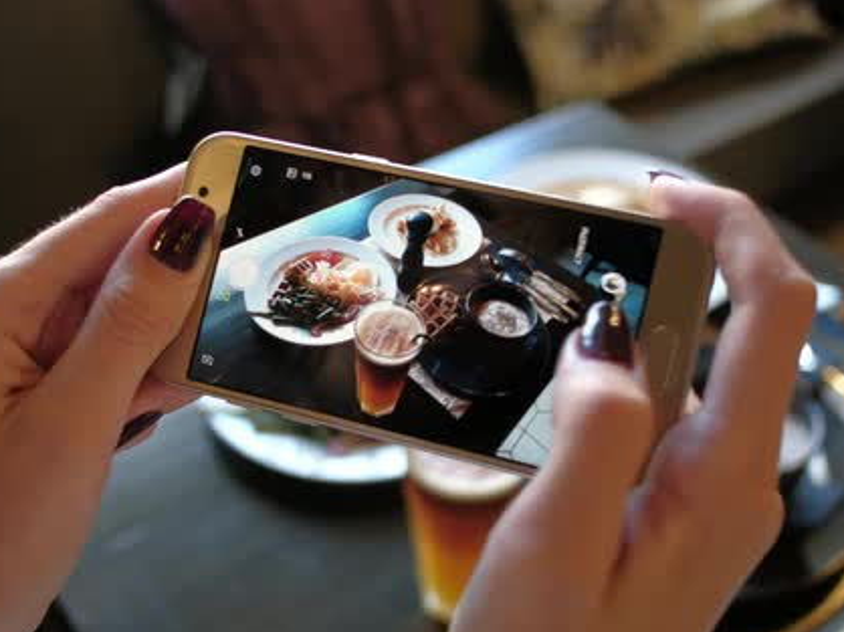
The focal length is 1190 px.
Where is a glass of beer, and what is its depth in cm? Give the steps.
Pixel: (451, 523)
Edge pixels: (435, 618), (461, 463)
Apparent span = √((461 − 435)² + (618 − 463)²) = 157 px
Physical span ≈ 10.7 cm
Depth = focal length × physical span ÷ apparent span = 1190 × 10.7 ÷ 157 = 81.1 cm
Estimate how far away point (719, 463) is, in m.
0.630
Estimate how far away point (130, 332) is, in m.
0.705
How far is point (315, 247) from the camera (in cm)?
78.7
